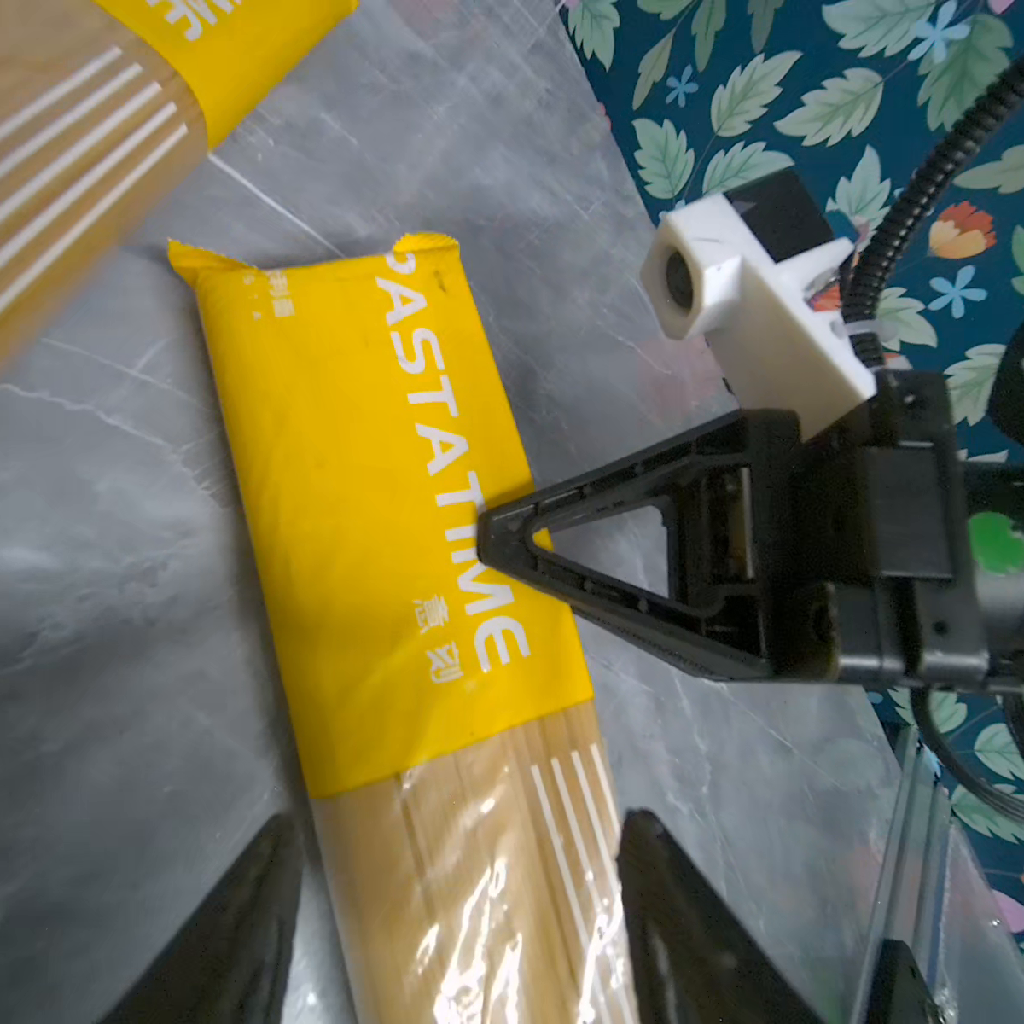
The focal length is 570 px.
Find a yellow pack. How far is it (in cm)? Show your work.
Position in the image: (428, 655)
Opposite edges: (327, 265), (453, 750)
Size in pixels = √((453 - 327)² + (750 - 265)²) = 501 px
True size ≈ 13.5 cm
Depth = focal length · true size / size in pixels = 570 · 13.5 / 501 = 15.4 cm
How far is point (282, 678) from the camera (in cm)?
15.1
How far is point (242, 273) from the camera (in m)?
0.17
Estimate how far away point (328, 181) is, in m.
0.24
